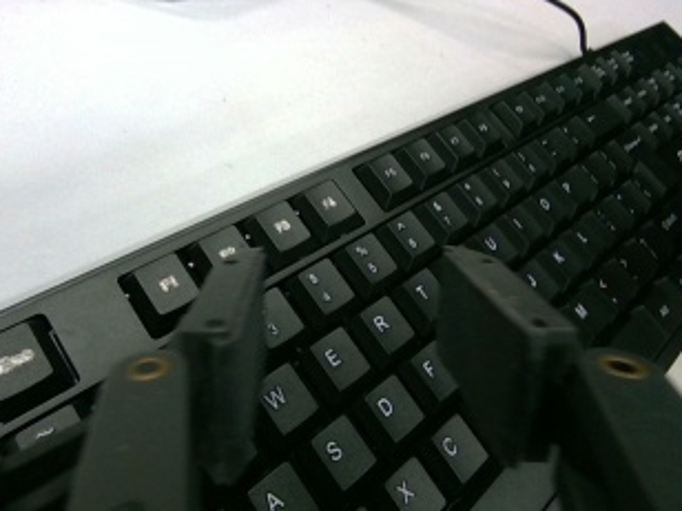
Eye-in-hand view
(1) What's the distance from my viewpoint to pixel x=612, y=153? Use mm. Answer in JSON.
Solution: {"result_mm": 228}
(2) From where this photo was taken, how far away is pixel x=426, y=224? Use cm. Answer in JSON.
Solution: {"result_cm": 16.6}
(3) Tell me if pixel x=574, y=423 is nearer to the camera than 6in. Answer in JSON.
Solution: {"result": true}
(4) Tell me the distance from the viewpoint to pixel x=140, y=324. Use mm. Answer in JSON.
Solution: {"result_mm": 118}
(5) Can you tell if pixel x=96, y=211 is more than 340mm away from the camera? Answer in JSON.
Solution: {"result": false}
